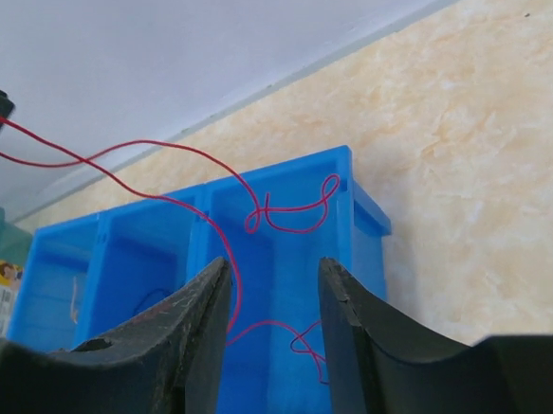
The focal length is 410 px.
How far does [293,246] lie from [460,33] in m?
0.301

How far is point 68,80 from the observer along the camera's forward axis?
0.583 meters

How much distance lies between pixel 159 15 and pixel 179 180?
22.5cm

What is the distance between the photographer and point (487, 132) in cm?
39.1

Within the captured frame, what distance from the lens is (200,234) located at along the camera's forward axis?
39.0 centimetres

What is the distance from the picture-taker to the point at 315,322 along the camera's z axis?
1.360ft

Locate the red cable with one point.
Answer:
[294,209]

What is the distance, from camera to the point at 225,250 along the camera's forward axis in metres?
0.401

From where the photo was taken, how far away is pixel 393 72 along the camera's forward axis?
47.6 cm

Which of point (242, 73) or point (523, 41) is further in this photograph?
point (242, 73)

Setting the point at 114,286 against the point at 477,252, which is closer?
the point at 477,252

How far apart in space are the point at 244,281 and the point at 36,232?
0.326 m

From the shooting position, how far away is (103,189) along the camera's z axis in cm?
72.2

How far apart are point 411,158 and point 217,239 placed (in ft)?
0.705

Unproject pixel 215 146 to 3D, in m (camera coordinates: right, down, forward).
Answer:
(-0.088, -0.088, 0.599)

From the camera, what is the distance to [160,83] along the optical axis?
1.974 ft

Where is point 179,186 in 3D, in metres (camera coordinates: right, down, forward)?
(-0.143, -0.031, 0.611)

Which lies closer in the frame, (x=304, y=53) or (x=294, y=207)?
(x=294, y=207)
